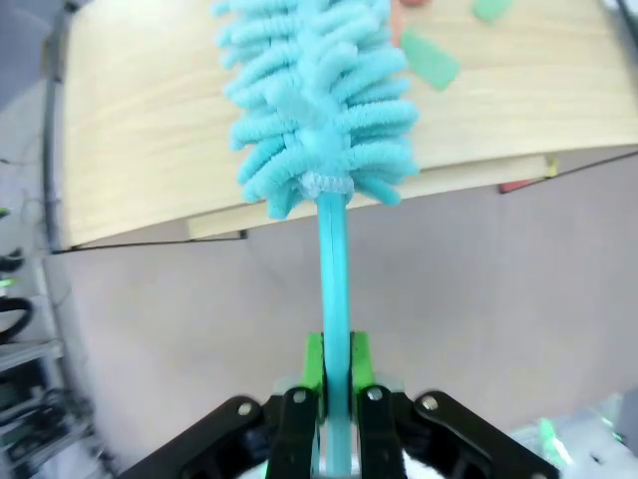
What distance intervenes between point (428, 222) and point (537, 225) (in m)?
0.16

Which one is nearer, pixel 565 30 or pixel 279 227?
pixel 565 30

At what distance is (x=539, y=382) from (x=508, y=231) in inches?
9.34

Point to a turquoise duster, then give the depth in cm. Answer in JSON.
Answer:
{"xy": [314, 111], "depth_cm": 12.4}

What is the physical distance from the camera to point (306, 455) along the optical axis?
0.270 feet

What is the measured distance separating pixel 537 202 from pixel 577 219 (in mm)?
70

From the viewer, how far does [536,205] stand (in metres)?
0.44

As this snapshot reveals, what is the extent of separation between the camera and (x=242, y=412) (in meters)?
0.10

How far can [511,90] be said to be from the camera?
0.23m

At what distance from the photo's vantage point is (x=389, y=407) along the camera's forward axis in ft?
0.32

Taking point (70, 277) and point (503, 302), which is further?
point (70, 277)

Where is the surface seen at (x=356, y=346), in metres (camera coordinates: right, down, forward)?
(0.018, 0.036, 0.133)

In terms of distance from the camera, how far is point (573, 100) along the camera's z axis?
21.1 centimetres

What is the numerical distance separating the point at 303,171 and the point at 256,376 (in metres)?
0.51

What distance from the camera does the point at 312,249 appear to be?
53.6 centimetres

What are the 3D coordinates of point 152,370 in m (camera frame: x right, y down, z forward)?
(-0.306, 0.237, 0.642)

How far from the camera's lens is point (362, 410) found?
99 millimetres

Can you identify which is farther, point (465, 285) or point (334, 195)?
point (465, 285)
